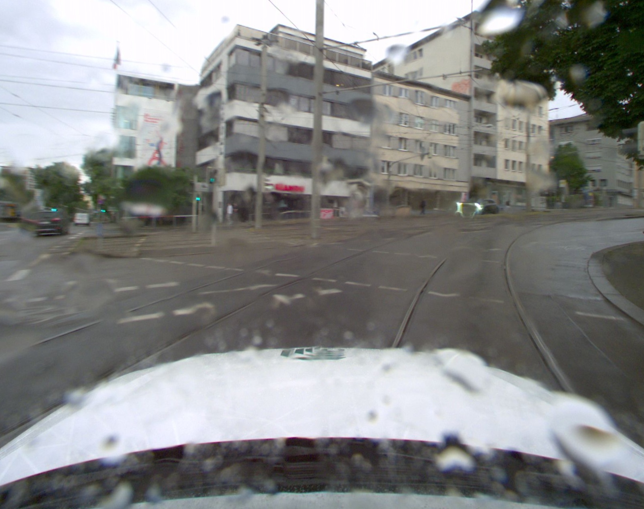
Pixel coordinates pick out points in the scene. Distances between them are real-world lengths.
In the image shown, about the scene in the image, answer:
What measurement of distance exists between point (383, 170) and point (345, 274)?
39.6m

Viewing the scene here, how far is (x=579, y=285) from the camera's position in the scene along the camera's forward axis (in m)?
7.57

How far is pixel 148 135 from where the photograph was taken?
40132mm

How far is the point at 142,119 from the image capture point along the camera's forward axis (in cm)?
3960

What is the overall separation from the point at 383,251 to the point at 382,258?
140cm

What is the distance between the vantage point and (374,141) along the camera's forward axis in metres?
40.2

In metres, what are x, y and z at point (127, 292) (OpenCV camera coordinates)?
(-3.38, 0.64, 6.79)

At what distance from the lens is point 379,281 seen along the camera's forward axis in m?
7.68

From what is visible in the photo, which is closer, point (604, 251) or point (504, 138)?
point (604, 251)

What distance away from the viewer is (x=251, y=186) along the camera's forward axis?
110ft

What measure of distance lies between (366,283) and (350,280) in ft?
1.56

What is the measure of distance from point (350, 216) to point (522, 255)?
25.0 meters

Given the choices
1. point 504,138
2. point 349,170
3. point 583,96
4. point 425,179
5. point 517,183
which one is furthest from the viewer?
point 517,183

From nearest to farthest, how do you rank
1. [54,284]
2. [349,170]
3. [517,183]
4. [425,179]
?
[54,284] < [349,170] < [425,179] < [517,183]

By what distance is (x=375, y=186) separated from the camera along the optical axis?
1721 inches

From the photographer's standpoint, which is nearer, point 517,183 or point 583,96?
point 583,96

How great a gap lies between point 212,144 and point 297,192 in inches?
385

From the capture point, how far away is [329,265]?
9.25m

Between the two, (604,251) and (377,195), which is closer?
(604,251)

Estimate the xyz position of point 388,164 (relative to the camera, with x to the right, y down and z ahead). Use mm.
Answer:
(7931, -10663, 45824)

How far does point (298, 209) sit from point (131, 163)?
18.7 metres

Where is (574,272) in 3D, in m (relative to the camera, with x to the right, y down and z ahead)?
(5.41, 0.34, 8.74)

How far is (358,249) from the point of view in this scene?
39.8 feet
